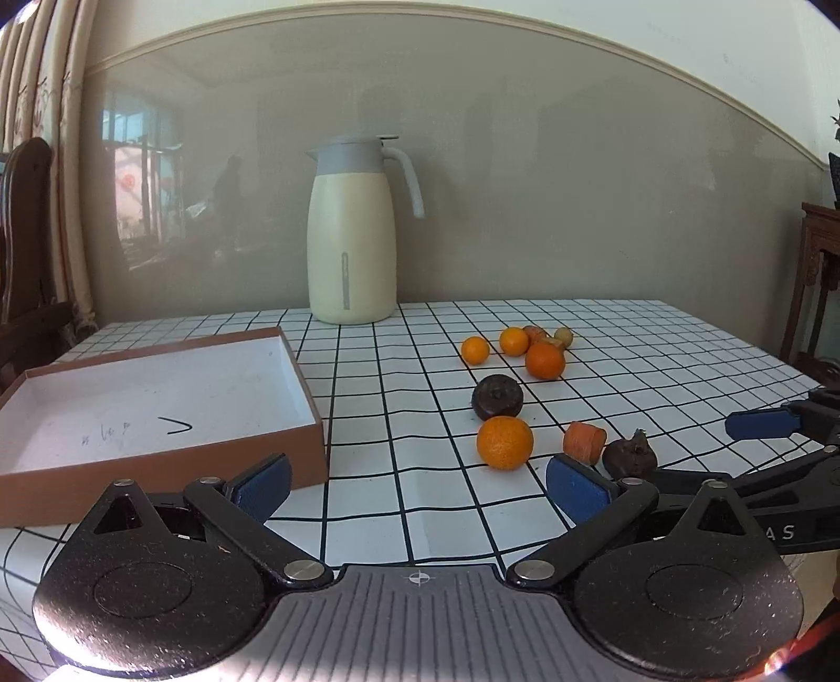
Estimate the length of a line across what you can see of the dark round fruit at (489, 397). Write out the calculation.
Physical size: about 4.5 cm
Edge pixels: (470, 400), (523, 392)
Size in pixels = sqrt((523 - 470)^2 + (400 - 392)^2) = 54 px
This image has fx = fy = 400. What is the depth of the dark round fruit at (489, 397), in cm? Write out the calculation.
Distance from the camera = focal length * physical size / size in pixels = 400 * 4.5 / 54 = 33.3 cm
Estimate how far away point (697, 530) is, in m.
0.062
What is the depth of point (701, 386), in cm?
37.6
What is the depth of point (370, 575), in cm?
6.1
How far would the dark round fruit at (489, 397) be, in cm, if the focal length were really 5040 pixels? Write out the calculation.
Distance from the camera = focal length * physical size / size in pixels = 5040 * 4.5 / 54 = 420.0 cm
